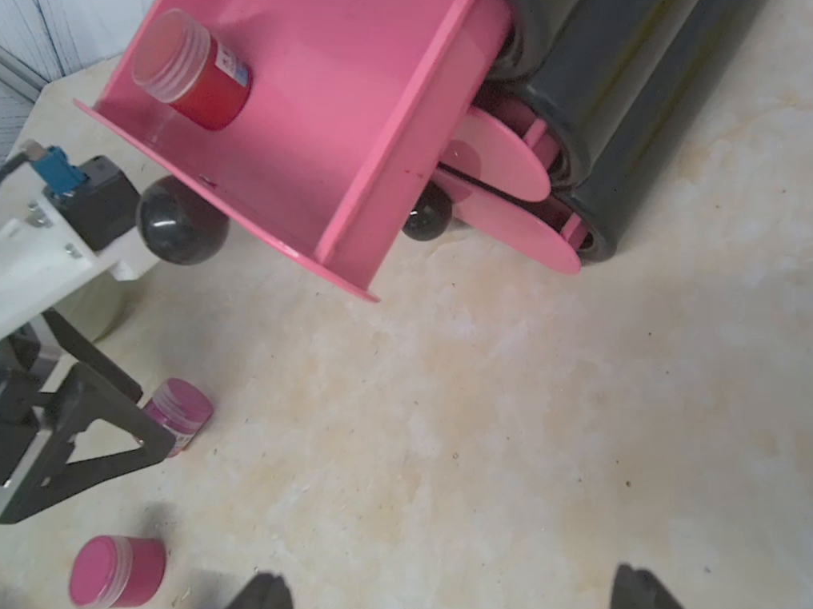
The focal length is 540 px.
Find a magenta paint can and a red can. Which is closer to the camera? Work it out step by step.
Magenta paint can: pixel (119, 565), depth ~ 27.8 cm
Red can: pixel (188, 72), depth ~ 20.7 cm
Depths: 20.7 < 27.8
Answer: red can
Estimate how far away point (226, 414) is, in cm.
32.7
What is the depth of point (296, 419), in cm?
30.5
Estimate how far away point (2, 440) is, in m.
0.217
